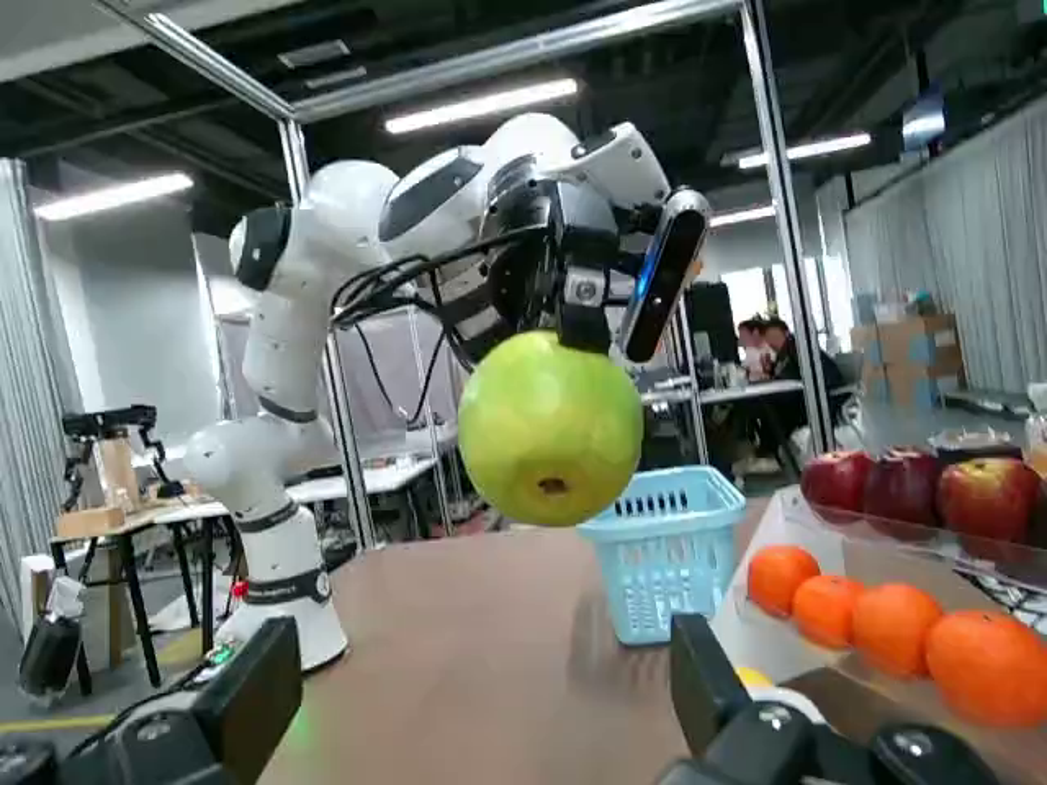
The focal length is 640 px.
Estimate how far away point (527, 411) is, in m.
0.33
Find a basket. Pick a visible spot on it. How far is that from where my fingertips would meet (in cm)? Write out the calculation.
Where the fingertips would meet: pixel (491, 617), depth ≈ 15.6 cm
Basket: pixel (669, 551), depth ≈ 82.9 cm
Ahead = object depth - fingertip depth = 82.9 - 15.6 = 67.3 cm
Right of the fingertips ≈ 19.7 cm
Down from the fingertips ≈ 15.1 cm
Distance = sqrt(ahead^2 + right^2 + down^2) = sqrt(67.3^2 + 19.7^2 + 15.1^2) = 71.7 cm
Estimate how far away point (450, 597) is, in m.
1.18
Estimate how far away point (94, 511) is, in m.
2.65
